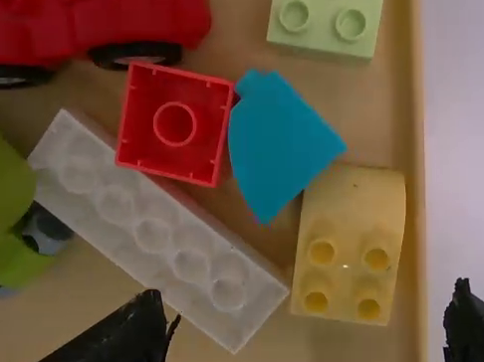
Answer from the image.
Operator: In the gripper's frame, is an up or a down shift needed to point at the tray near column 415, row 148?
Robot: Up
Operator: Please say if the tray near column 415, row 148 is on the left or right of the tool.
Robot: Right
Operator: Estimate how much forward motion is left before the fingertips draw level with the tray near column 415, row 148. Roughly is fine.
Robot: 0.05 m
